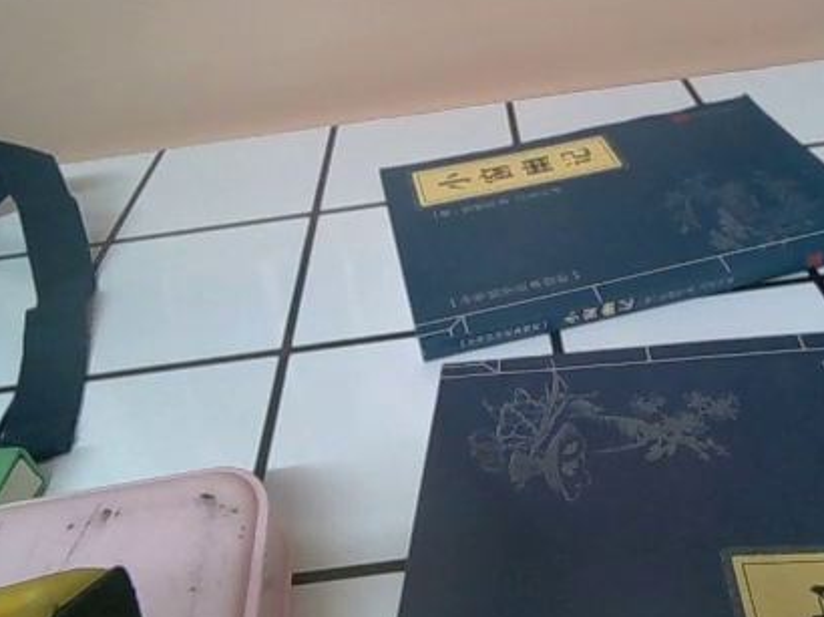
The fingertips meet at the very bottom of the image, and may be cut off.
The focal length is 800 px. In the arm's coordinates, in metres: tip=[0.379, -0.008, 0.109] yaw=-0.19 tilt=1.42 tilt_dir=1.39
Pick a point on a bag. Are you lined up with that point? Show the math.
Bag: pixel (1, 171)
Where the gripper would land if it went straight down: below the image
Offset right in the image ≈ -0.256 m
Offset up in the image ≈ 0.296 m
Image right, in the arm's axes = (cos(yaw), sin(yaw)) = (cos(-0.19), sin(-0.19)) = (0.982, -0.189)
Image up, in the arm's axes = (-sin(yaw), cos(yaw)) = (0.189, 0.982)
Move = offset right × image right + offset up × image up = -0.256 × (0.982, -0.189) + 0.296 × (0.189, 0.982) = (-0.195, 0.339) m
New position = tip + move = (0.379, -0.008) + (-0.195, 0.339) = (0.184, 0.331) m
Distance to move = √((-0.195)² + 0.339²) = 0.391 m
Lined up (within 0.02 m)? 0.391 ≥ 0.02, so no
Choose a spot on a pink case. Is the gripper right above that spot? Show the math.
Pink case: pixel (197, 543)
Where the gripper would land if it went straight down: below the image
Offset right in the image ≈ -0.087 m
Offset up in the image ≈ 0.070 m
Image right, in the arm's axes = (cos(yaw), sin(yaw)) = (cos(-0.19), sin(-0.19)) = (0.982, -0.189)
Image up, in the arm's axes = (-sin(yaw), cos(yaw)) = (0.189, 0.982)
Move = offset right × image right + offset up × image up = -0.087 × (0.982, -0.189) + 0.070 × (0.189, 0.982) = (-0.072, 0.085) m
New position = tip + move = (0.379, -0.008) + (-0.072, 0.085) = (0.307, 0.077) m
Distance to move = √((-0.072)² + 0.085²) = 0.111 m
Lined up (within 0.02 m)? 0.111 ≥ 0.02, so no
